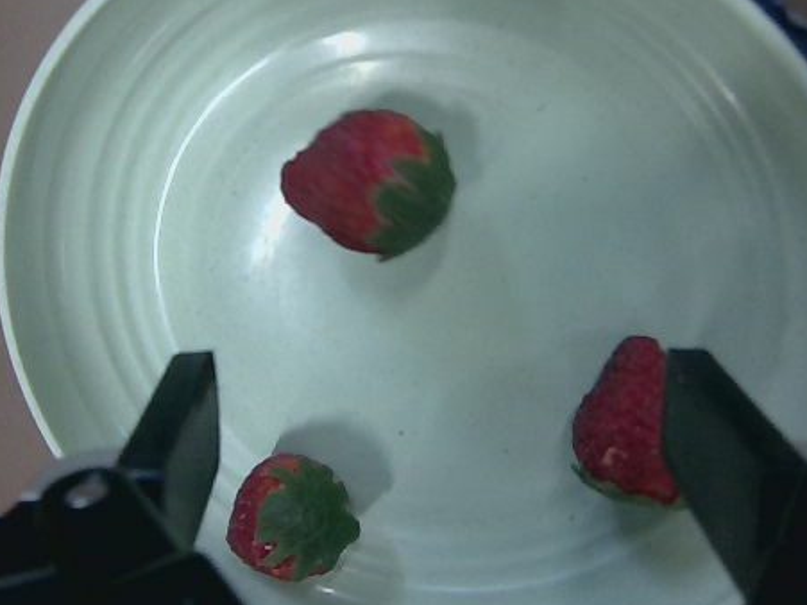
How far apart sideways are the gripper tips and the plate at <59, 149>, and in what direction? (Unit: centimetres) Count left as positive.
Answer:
8.7
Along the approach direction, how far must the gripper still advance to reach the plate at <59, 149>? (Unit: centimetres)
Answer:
4.3
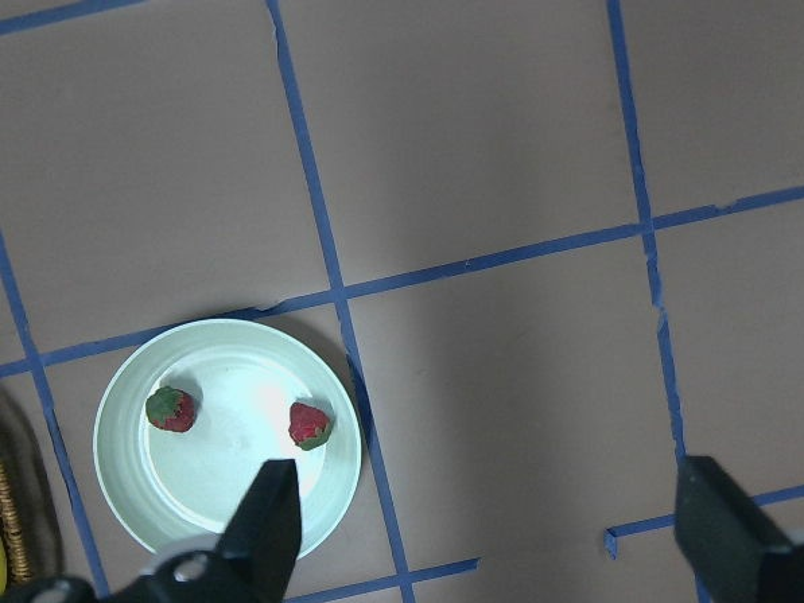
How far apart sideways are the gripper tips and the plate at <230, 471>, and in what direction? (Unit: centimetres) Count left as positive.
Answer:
18.3
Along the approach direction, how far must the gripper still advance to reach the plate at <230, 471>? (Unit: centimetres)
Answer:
30.4
